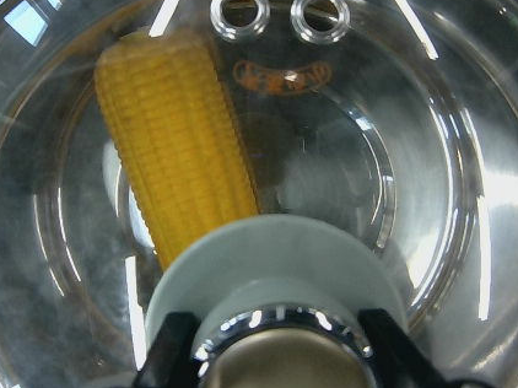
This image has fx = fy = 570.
The corn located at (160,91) - up or down from the tool axis in the wrist image?
=> Up
how far forward along the gripper's axis is the corn relative to the finger tips
=> Around 61 mm
how far is the corn off the gripper centerline, left or right?
=> Left 40 mm
